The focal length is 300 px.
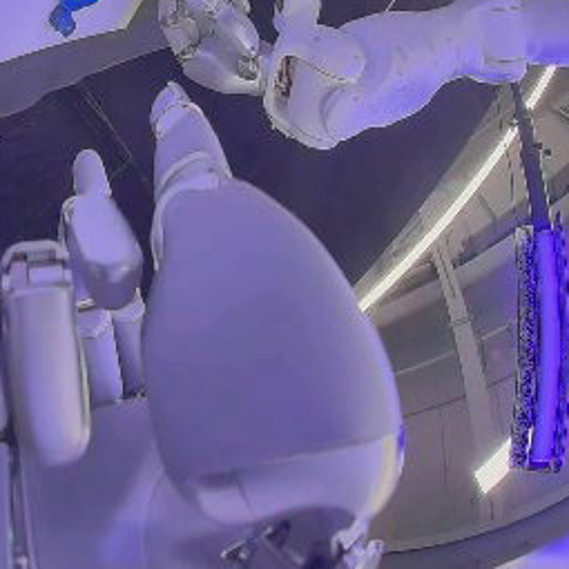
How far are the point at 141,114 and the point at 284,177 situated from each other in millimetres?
536

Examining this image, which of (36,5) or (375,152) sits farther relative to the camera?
(375,152)

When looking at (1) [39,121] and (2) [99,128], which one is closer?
(1) [39,121]

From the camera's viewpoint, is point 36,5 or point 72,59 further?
point 72,59

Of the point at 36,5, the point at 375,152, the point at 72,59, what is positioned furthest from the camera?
the point at 375,152

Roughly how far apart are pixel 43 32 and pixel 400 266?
244.2cm

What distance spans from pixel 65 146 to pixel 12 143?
0.151 meters

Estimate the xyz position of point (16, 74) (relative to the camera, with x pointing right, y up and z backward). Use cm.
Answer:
(-25.2, 16.3, -17.8)

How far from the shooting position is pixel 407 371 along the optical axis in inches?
111.38

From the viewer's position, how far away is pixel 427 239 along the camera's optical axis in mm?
2277

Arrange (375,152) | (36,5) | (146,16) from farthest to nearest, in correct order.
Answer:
(375,152) → (146,16) → (36,5)

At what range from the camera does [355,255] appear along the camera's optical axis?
130.7cm

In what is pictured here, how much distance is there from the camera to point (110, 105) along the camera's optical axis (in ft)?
2.223

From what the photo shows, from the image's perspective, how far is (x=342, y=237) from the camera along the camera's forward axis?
125.0 centimetres

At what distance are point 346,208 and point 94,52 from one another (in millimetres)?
1045

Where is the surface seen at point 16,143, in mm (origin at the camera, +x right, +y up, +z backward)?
(-608, 251, -465)

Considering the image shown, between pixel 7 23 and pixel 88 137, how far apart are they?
2.103 feet

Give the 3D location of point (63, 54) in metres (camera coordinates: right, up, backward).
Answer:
(-0.238, 0.209, -0.229)

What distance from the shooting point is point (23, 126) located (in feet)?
1.547

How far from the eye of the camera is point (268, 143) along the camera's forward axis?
100.9 cm

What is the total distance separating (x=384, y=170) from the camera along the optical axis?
1204 millimetres

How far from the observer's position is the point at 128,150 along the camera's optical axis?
2.394 feet

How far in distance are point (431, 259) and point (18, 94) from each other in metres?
3.085
